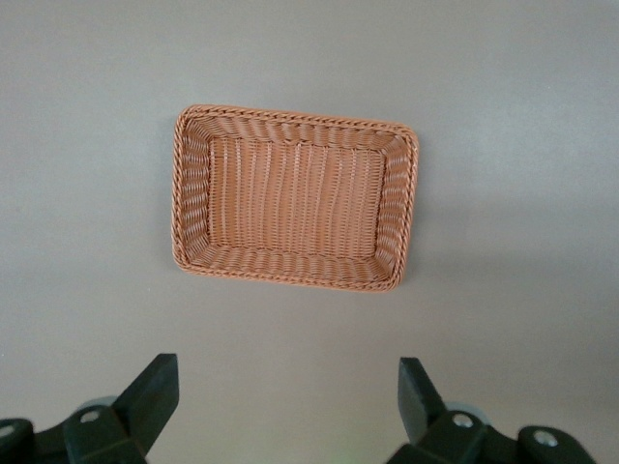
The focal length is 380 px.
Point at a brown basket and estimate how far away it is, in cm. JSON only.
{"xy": [288, 197], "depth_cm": 59.5}
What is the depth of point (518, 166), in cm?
58.4
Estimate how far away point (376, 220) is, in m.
0.597
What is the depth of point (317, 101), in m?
0.575
